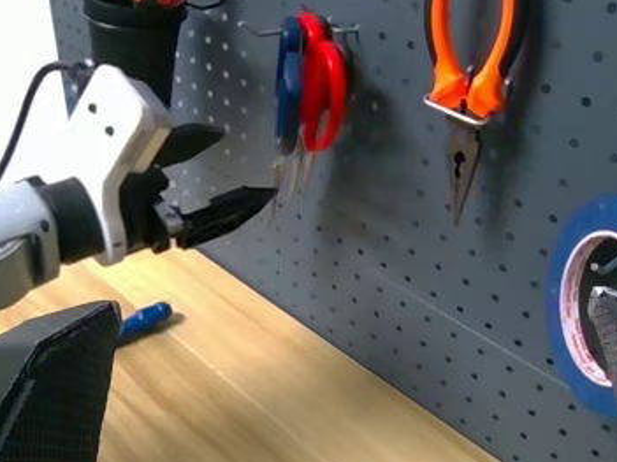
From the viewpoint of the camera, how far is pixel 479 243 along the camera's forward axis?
470 millimetres

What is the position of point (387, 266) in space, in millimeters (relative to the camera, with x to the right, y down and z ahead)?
(63, 28, 549)

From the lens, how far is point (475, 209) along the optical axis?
18.07 inches

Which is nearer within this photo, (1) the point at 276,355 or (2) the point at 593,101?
(2) the point at 593,101

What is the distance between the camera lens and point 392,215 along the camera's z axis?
1.710 ft

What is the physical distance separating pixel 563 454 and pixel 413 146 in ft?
0.807

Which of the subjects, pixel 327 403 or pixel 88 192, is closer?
pixel 88 192

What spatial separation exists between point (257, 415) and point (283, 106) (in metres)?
0.240

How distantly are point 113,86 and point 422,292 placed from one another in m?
0.275

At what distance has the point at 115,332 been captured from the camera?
0.331 feet

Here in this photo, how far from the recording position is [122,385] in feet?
1.837

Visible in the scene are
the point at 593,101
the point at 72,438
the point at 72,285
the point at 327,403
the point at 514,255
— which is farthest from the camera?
the point at 72,285

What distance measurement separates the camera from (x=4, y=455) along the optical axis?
0.212 feet

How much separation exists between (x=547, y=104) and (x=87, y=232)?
0.277 meters

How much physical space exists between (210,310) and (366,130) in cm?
24.4

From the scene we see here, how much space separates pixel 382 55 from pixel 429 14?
77 millimetres

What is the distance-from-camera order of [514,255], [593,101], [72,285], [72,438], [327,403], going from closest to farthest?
[72,438]
[593,101]
[514,255]
[327,403]
[72,285]

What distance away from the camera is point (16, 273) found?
1.262 ft

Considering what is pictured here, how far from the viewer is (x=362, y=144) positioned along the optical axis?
20.17 inches

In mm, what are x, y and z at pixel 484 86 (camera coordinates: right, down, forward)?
(97, -79, 388)

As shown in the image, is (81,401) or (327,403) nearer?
(81,401)

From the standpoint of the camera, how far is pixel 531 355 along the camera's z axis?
478 mm

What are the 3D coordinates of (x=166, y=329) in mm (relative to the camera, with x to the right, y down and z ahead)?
(-129, 89, 622)
